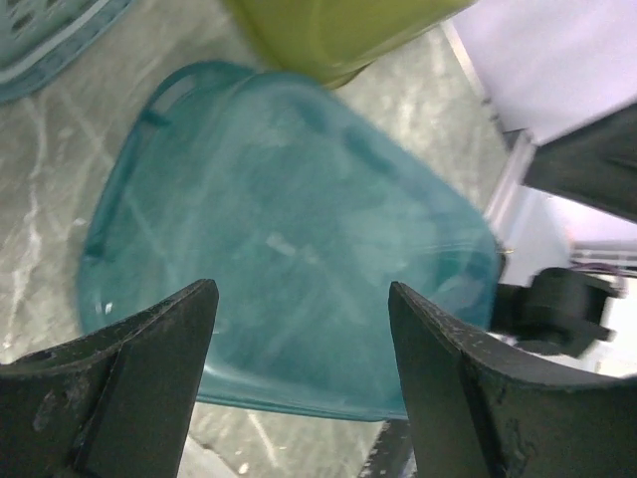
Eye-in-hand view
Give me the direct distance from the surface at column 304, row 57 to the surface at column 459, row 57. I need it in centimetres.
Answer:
About 26.8 centimetres.
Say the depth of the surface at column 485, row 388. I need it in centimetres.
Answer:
About 7.1 centimetres.
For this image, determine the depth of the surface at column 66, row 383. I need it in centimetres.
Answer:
About 6.3 centimetres.
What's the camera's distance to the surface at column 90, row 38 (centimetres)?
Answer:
About 23.9 centimetres.
